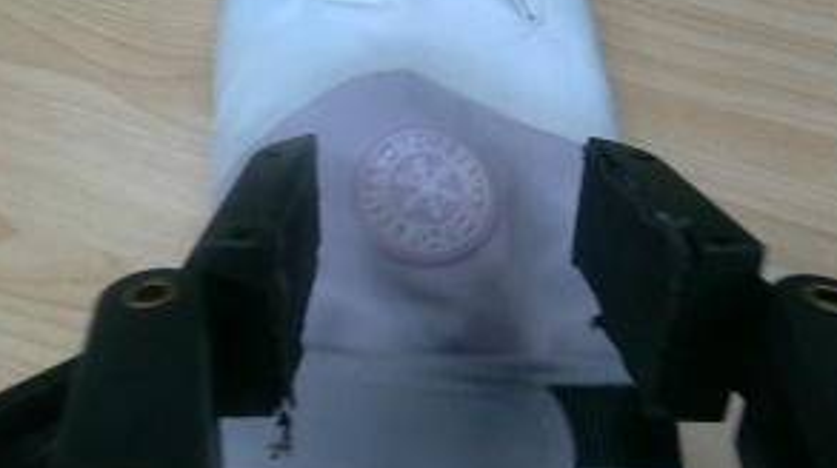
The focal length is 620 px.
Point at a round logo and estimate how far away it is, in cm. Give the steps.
Location: (424, 178)
Endpoints: (358, 195), (492, 195)
Size in the image = 492 − 358 = 134 px
Actual size ≈ 2.8 cm
Distance = focal length × actual size / size in the image = 620 × 2.8 / 134 = 13.0 cm
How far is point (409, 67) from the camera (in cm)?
14.7
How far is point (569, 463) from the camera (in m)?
0.109
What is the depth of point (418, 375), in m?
0.112
